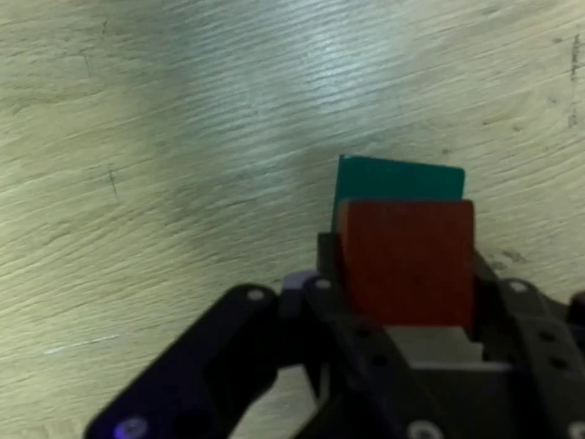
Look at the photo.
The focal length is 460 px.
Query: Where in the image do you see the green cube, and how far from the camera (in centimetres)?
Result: (x=401, y=178), 19.1 centimeters
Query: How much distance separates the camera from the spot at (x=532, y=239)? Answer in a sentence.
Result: Its depth is about 22.3 centimeters.
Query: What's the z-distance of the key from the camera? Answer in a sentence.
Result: This photo doesn't show any key.
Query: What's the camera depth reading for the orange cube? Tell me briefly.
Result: Roughly 14.1 centimeters.
